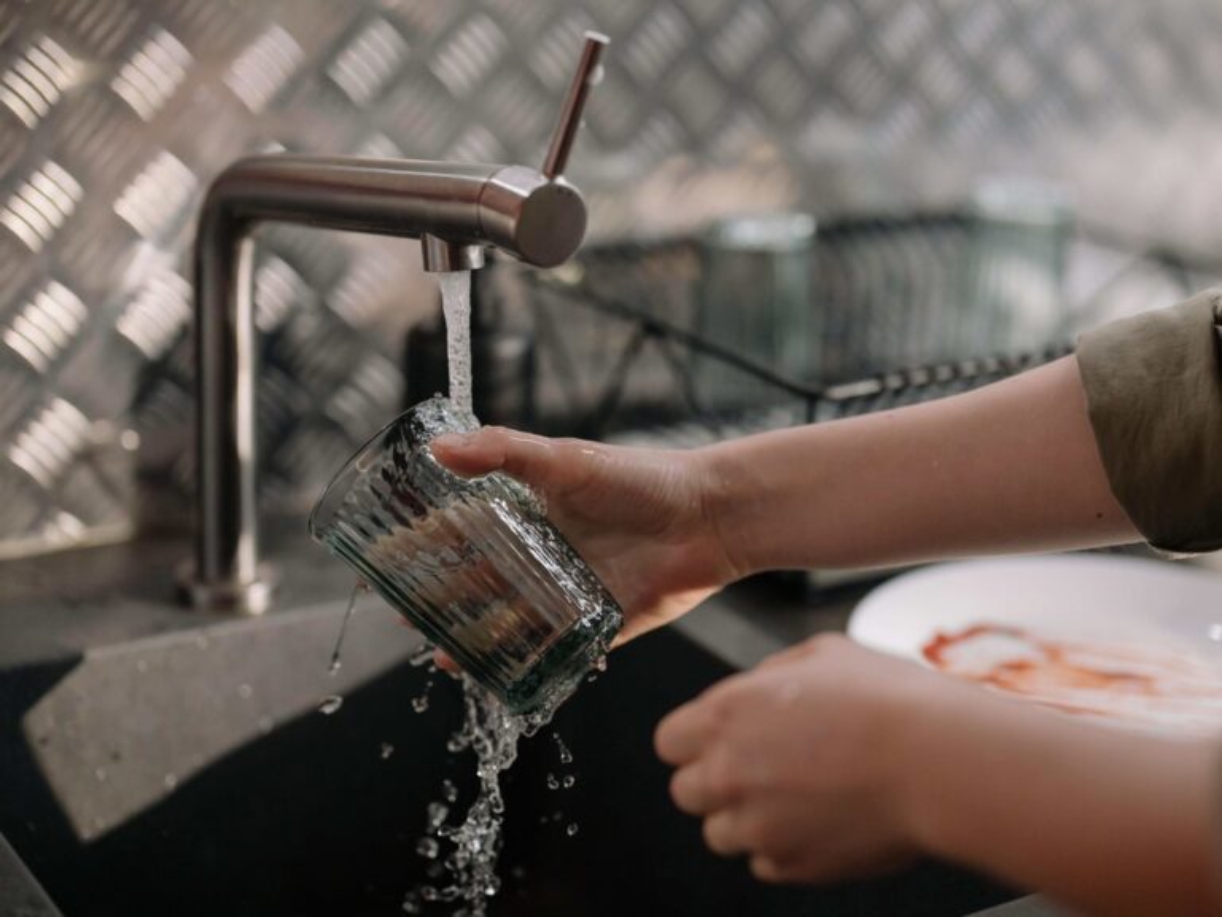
Tell me how long the faucet spout is, end to end. (in cm)

26.4 centimetres.

What does the clear glass tumbler @ [470, 562] measure lengthwise, in cm?

10.6 centimetres.

Is the faucet spout nearer the camera than the black wire rack @ [855, 357], or is it the reverse?

The faucet spout.

Along the viewing direction, how far away is the clear glass tumbler @ [470, 562], in cm?

78.7 centimetres.

